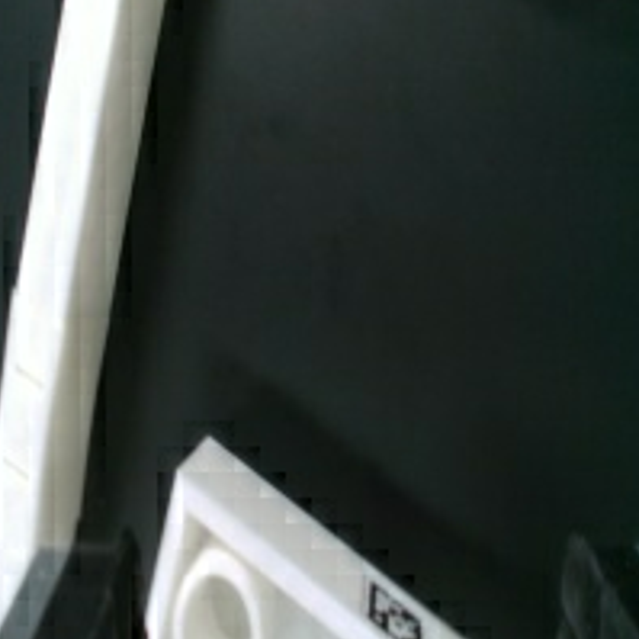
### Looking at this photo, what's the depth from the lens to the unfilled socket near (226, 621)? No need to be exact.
The unfilled socket near (226, 621) sits about 20 cm away.

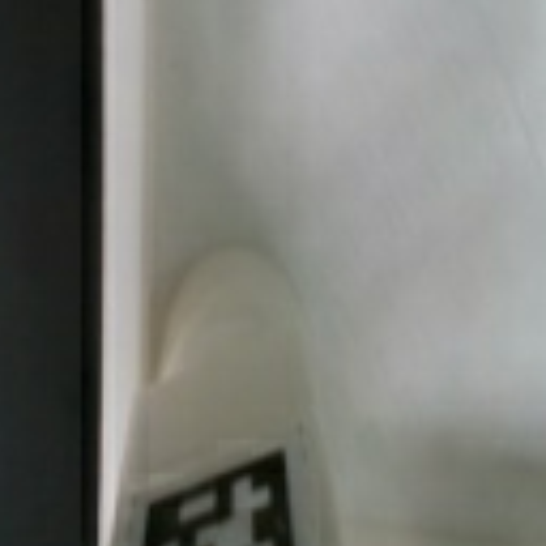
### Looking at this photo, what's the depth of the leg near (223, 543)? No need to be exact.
The leg near (223, 543) sits about 9 cm away.

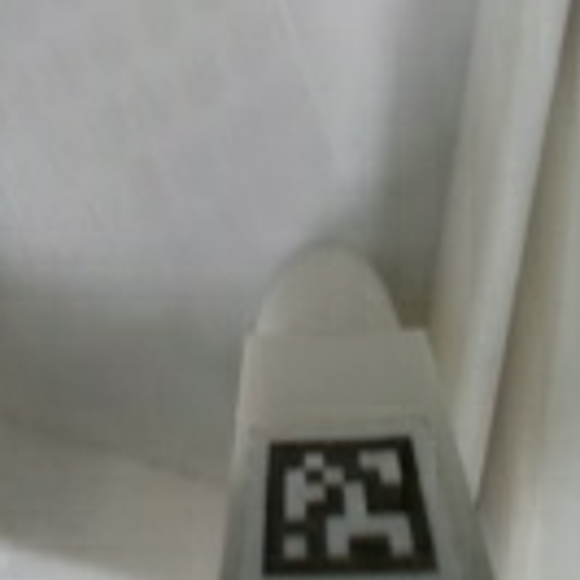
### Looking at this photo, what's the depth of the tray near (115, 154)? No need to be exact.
The tray near (115, 154) sits about 14 cm away.

